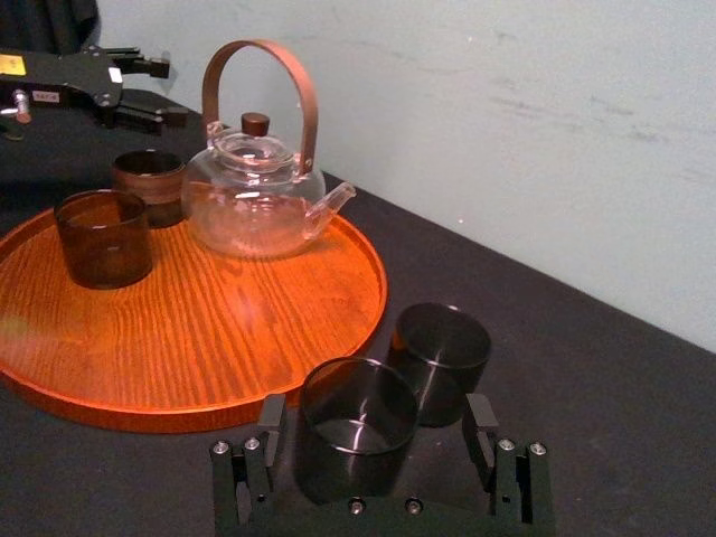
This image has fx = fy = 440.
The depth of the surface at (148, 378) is 294 millimeters.
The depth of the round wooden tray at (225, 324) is 349 millimeters.
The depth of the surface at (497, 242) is 540 millimeters.
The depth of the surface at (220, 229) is 410 millimeters.
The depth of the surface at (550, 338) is 403 millimeters.
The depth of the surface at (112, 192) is 383 millimeters.
